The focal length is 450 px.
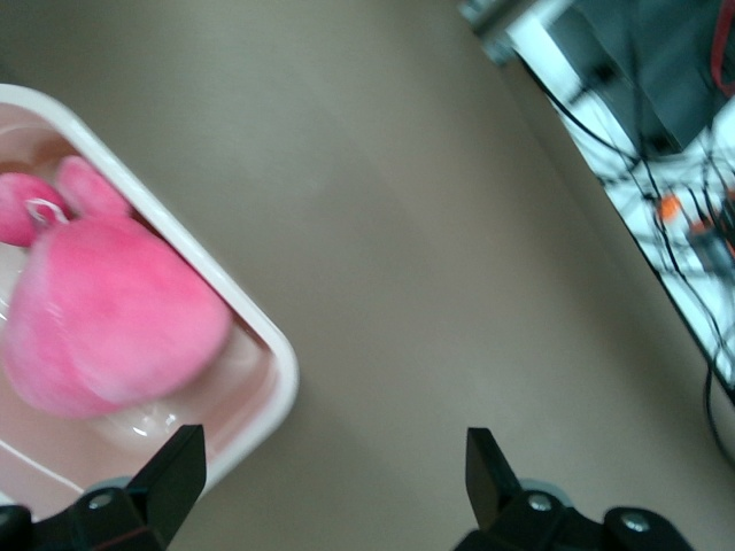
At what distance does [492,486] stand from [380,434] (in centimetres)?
45.1

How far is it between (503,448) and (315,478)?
25.0 cm

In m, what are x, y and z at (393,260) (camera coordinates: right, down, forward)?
(0.027, -0.021, 0.527)

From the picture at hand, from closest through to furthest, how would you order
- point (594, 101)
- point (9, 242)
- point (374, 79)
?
point (9, 242), point (374, 79), point (594, 101)

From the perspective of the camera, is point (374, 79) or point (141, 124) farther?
point (374, 79)

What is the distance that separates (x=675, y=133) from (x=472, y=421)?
1.439 ft

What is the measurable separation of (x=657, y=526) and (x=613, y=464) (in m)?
0.652

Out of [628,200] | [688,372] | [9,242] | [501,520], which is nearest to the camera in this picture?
[501,520]

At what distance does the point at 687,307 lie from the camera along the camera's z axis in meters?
0.640

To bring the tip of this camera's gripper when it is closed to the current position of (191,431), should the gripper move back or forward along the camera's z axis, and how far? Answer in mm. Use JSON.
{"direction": "back", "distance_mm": 24}

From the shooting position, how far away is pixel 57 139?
379mm

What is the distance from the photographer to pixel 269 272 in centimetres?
49.4

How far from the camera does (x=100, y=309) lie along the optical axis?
12.66 inches

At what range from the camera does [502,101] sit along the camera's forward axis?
0.541m

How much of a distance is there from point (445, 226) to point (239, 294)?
0.278 metres

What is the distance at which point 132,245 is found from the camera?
1.121ft

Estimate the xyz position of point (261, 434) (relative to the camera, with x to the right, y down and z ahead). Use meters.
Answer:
(-0.089, 0.128, 0.361)

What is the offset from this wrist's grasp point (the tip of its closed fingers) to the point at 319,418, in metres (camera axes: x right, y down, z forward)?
(-0.049, 0.107, 0.361)

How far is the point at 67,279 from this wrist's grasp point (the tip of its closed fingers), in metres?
0.267

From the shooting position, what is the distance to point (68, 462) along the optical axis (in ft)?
1.490

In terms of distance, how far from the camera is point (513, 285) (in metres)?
0.569

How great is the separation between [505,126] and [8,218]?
51.7 centimetres

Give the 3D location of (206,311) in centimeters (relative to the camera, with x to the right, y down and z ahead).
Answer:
(-13.0, 2.7, 35.3)

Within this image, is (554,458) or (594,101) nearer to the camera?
(594,101)

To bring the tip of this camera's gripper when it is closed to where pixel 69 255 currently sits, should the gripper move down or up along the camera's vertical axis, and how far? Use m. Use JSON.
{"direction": "up", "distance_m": 0.076}

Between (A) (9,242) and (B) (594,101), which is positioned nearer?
(A) (9,242)

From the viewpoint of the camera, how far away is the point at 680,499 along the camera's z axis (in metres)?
0.673
